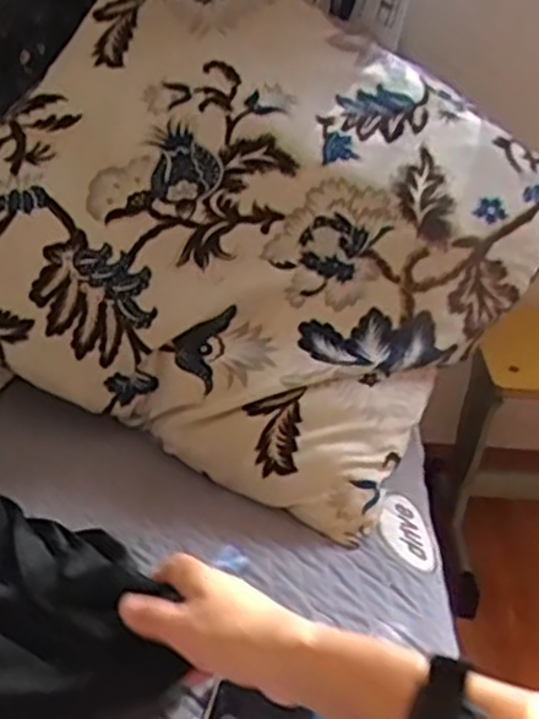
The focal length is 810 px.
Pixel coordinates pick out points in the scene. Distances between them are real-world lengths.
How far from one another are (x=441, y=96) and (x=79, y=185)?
0.417m

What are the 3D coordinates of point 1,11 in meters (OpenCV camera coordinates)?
(-0.316, -0.412, 0.933)

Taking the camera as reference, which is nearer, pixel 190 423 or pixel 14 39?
pixel 190 423

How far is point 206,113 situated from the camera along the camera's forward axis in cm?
82.4

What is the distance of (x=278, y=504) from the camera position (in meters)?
0.775

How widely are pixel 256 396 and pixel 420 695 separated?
0.397 m

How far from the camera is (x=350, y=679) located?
0.445 m

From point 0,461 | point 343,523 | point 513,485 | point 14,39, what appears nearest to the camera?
point 343,523

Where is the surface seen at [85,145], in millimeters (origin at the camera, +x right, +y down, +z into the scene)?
(-188, -218, 811)

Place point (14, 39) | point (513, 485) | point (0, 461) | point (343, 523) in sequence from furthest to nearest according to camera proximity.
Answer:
point (513, 485) → point (14, 39) → point (0, 461) → point (343, 523)

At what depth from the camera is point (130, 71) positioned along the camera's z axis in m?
0.836

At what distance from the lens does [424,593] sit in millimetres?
727

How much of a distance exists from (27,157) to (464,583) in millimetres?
888

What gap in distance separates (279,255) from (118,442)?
0.258 m

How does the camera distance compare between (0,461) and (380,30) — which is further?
(380,30)

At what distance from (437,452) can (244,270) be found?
813mm

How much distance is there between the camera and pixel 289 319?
826 millimetres

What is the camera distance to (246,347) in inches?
31.84

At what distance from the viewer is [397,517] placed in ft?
2.617

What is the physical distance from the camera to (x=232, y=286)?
0.813 meters

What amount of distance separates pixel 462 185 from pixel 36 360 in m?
0.476

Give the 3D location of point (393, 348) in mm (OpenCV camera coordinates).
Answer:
(122, -11, 819)
